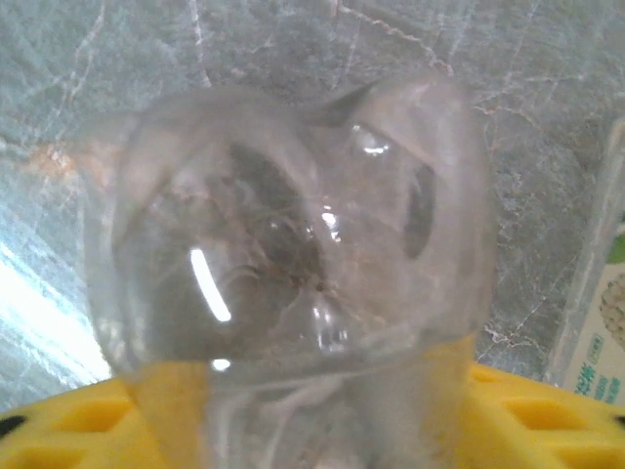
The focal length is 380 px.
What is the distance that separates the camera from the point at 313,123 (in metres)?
0.090

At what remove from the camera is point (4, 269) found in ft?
0.282

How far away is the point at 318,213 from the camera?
0.093m

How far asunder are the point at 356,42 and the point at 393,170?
0.031m

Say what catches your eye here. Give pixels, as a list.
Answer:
- clear plastic bottle [293, 225]

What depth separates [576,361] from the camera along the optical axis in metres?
0.130

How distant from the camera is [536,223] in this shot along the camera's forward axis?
4.34 inches

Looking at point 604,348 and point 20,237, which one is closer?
point 20,237

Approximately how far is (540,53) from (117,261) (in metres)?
0.116

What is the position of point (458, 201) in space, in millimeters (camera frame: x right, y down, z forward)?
(38, -8, 103)

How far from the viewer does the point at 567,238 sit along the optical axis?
114 mm

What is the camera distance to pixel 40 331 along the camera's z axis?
0.301ft

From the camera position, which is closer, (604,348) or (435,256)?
(435,256)

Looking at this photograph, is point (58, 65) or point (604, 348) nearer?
point (58, 65)

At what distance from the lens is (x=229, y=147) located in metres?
0.086

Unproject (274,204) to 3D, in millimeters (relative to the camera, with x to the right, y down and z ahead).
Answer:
(-10, -6, 90)

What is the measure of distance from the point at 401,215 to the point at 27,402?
0.107m

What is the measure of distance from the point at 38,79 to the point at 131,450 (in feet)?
0.239
